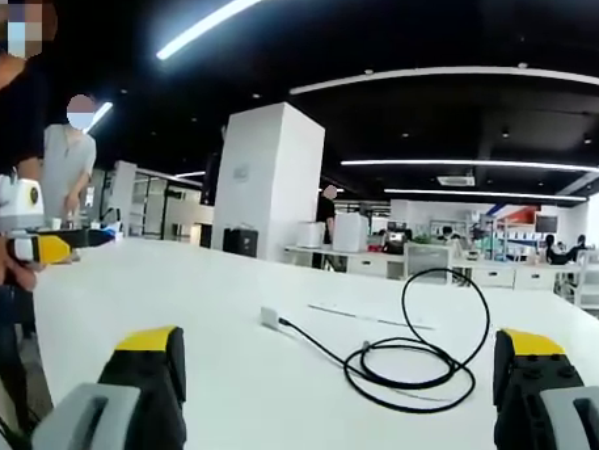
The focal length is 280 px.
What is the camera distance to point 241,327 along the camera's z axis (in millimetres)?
480

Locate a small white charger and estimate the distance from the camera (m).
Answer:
(270, 318), 0.492 m

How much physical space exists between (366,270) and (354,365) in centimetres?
237.1

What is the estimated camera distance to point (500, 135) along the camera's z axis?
3.544 metres

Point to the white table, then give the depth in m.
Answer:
(232, 432), 0.193 m

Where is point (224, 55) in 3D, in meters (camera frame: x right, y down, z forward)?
(-0.957, -1.983, 2.765)

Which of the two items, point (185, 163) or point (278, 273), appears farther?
point (185, 163)

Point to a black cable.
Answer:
[409, 373]

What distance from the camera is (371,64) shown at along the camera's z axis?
9.048 ft

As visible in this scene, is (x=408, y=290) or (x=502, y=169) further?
(x=502, y=169)

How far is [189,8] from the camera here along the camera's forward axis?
6.324ft

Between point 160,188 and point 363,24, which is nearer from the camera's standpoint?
point 363,24

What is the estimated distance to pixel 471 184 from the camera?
5.006 m

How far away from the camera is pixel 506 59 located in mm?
2011

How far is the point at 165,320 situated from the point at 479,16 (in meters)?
3.084

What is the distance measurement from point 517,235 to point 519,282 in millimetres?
4290

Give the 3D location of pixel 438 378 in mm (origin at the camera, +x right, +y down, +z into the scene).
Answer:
(169, 199, 280)

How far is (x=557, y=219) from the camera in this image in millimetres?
3761

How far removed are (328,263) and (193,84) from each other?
3.089 metres

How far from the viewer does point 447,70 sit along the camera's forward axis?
2.233m
